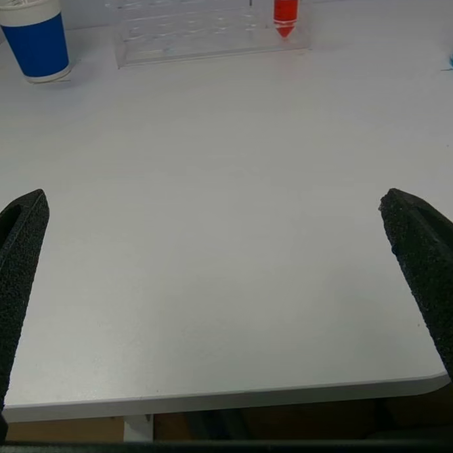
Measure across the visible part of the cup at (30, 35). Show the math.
Physical size ≈ 6.6 cm
Edges: (7, 40), (63, 30)
Size in pixels = sqrt((63 - 7)^2 + (40 - 30)^2) = 57 px
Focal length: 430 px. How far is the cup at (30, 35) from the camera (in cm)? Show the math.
Distance = focal length * physical size / size in pixels = 430 * 6.6 / 57 = 49.8 cm
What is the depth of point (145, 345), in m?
0.244
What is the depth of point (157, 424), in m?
0.254
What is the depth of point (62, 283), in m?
0.285
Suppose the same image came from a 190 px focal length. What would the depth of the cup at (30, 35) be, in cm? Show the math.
Distance = focal length * physical size / size in pixels = 190 * 6.6 / 57 = 22.0 cm
